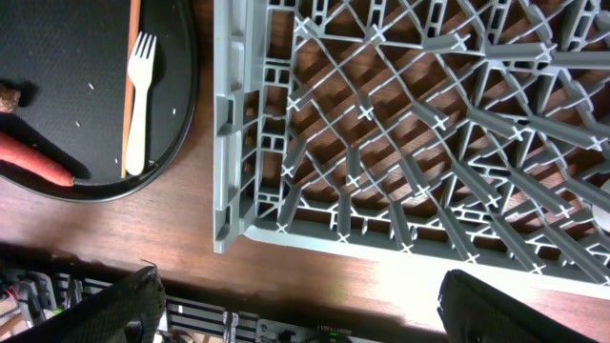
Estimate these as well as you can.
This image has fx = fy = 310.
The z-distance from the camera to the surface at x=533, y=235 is 32.2 centimetres.
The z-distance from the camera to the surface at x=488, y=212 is 31.6 centimetres.
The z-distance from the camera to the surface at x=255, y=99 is 31.5 centimetres.
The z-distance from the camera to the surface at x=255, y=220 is 35.4 centimetres.
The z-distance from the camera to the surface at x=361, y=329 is 41.4 centimetres.
